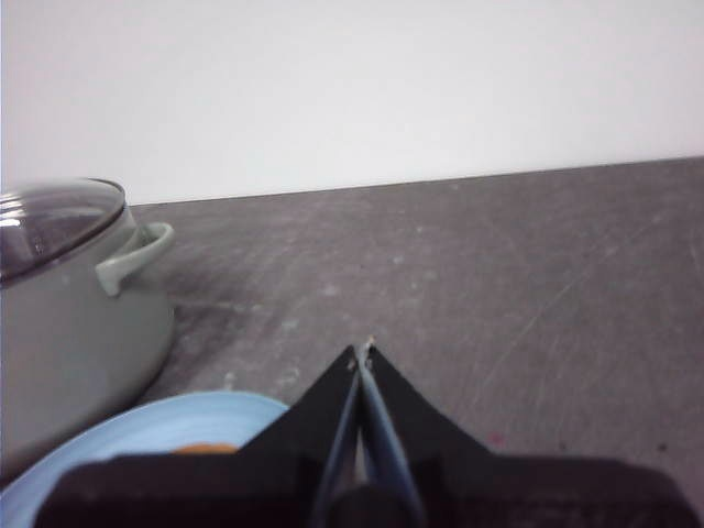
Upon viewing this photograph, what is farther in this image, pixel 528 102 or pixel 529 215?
pixel 528 102

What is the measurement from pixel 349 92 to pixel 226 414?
0.53 m

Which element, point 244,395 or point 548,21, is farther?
point 548,21

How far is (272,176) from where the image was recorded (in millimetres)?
815

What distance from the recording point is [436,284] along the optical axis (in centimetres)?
47.4

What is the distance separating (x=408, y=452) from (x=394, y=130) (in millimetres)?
703

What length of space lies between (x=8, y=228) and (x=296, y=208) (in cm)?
37.8

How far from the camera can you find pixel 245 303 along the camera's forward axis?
1.646 feet

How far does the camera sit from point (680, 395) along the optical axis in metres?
0.31

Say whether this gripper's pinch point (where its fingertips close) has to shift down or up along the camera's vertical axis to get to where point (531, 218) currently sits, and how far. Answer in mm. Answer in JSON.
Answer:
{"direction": "up", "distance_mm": 77}

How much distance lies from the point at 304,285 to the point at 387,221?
0.565 ft

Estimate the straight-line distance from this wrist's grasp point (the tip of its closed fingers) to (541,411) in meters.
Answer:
0.22

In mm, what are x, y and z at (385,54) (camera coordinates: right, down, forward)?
(34, -289, 690)

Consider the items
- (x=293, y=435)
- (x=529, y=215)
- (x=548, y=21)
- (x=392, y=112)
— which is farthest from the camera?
(x=392, y=112)

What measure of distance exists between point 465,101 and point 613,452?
53.9 centimetres

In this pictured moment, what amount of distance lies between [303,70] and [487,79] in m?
0.26

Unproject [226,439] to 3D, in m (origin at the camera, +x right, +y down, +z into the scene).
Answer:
(-0.088, 0.116, 0.326)

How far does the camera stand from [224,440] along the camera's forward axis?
1.069 ft

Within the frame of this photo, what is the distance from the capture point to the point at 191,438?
33.1 centimetres

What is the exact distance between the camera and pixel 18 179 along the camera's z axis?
90.1cm

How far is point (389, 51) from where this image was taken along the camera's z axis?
2.253 feet

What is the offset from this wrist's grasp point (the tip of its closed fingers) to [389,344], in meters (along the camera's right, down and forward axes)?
(0.024, 0.041, 0.266)

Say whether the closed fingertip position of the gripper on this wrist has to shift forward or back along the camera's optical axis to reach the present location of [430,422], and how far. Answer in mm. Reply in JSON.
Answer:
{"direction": "back", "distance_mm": 44}

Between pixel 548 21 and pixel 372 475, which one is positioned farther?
pixel 548 21

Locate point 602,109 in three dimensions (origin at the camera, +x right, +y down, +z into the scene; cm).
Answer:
(32.4, -20.6, 66.9)

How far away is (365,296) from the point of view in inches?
18.75

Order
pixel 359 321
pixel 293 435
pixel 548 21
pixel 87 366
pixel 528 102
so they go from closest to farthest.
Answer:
pixel 293 435
pixel 87 366
pixel 359 321
pixel 548 21
pixel 528 102
